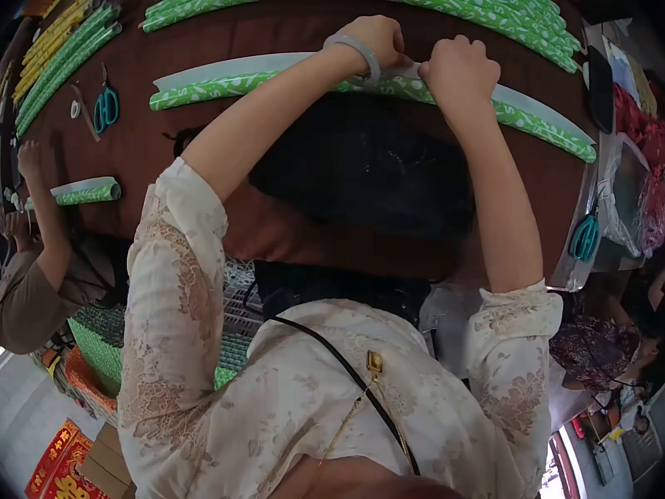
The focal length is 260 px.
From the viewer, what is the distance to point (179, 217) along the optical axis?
0.164 metres

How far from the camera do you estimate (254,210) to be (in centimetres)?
33.7

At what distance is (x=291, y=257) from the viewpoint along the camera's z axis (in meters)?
0.365

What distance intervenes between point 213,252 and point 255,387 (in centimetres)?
11.3

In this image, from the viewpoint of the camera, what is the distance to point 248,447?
0.131m

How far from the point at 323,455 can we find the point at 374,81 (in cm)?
32.1

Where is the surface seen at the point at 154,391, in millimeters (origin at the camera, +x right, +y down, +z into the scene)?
(-118, 94, 119)

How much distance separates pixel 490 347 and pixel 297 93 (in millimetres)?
303

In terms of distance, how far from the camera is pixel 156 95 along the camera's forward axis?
25.8 cm

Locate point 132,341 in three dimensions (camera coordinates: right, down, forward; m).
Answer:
(-0.141, 0.065, 0.130)

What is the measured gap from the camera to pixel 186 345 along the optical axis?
5.94 inches

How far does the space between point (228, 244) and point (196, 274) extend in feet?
0.682

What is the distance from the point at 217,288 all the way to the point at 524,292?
306 millimetres

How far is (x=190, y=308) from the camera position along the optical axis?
6.47 inches

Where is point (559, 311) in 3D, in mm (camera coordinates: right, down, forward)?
(252, 66, 191)

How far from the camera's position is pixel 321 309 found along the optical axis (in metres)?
0.352

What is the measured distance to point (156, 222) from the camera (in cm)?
16.8
